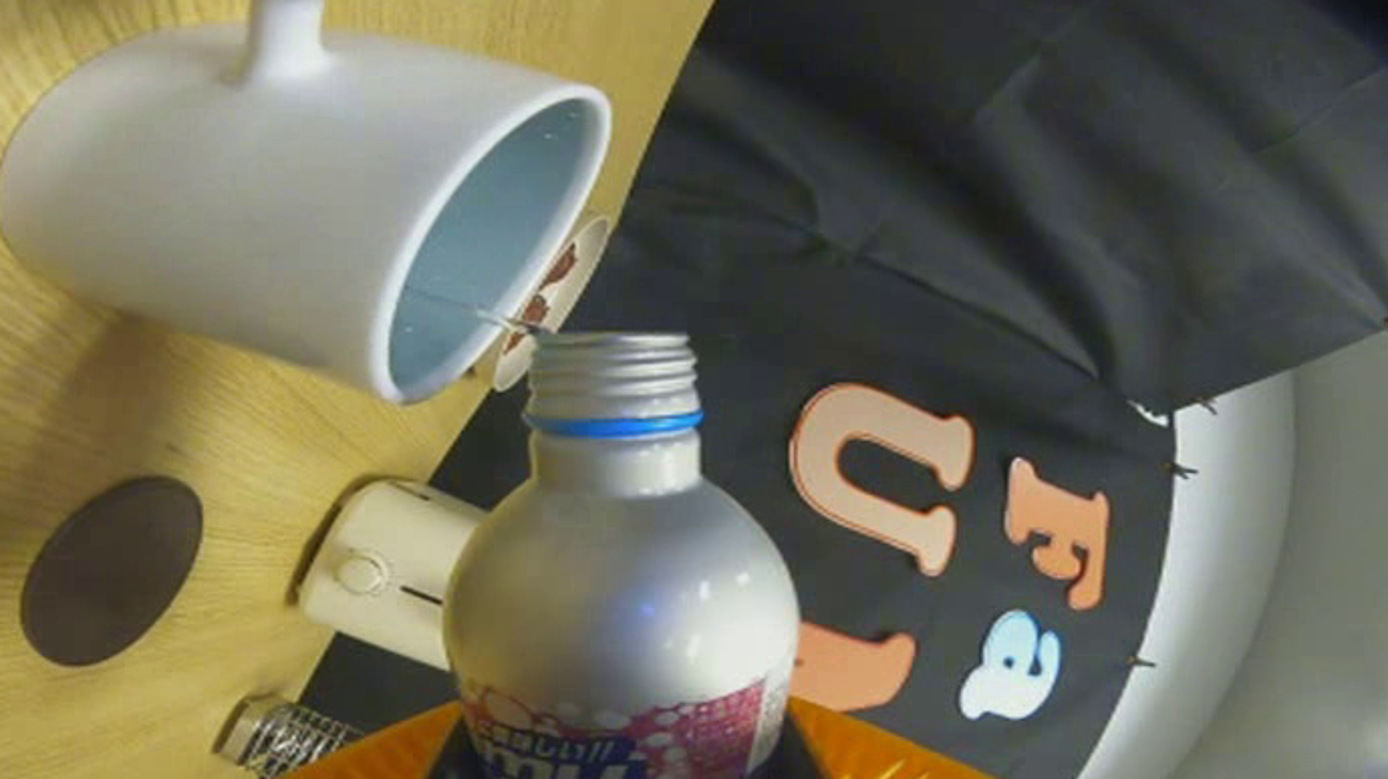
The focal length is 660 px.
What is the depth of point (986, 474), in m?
0.93
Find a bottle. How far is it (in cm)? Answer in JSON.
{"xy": [621, 590], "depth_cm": 9.4}
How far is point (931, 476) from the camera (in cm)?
91.2
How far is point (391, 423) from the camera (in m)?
0.46
